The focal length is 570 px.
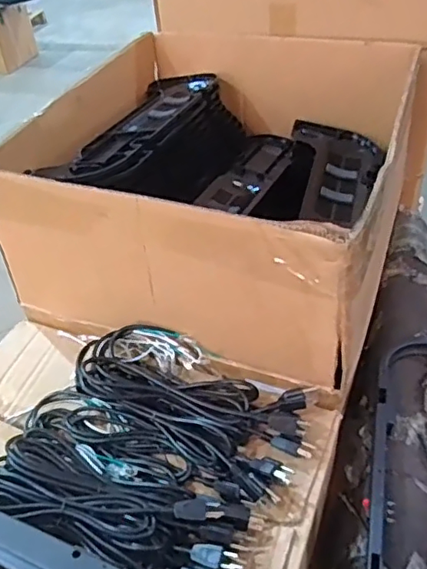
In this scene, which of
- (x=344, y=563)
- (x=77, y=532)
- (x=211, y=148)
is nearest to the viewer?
(x=77, y=532)

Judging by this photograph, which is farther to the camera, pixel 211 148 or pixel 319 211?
pixel 211 148

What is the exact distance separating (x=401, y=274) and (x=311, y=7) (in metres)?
0.506

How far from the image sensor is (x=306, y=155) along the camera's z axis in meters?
1.067

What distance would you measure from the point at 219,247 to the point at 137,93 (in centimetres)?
60.7

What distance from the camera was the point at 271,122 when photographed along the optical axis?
1184 millimetres

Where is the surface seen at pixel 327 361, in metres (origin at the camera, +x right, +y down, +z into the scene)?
(0.145, 0.099, 0.746)

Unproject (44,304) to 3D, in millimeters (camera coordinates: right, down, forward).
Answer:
(-278, 32, 914)

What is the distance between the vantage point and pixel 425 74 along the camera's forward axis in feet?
3.405

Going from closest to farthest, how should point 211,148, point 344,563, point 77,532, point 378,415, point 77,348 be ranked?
point 77,532 < point 344,563 < point 378,415 < point 77,348 < point 211,148

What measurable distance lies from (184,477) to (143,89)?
793 mm

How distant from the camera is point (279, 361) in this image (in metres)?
0.789

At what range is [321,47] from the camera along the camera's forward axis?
1.070m

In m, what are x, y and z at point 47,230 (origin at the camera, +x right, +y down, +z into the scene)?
(-0.233, -0.076, 0.784)

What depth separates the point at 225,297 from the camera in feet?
2.467

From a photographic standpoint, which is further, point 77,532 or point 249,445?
point 249,445

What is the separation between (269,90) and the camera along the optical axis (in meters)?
1.151

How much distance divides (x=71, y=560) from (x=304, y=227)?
1.312 ft

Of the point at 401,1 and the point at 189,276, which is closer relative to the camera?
the point at 189,276

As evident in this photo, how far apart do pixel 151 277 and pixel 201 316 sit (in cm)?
8.8

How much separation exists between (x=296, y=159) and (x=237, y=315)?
424 millimetres

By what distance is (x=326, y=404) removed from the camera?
0.782 metres

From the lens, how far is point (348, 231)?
0.609 metres
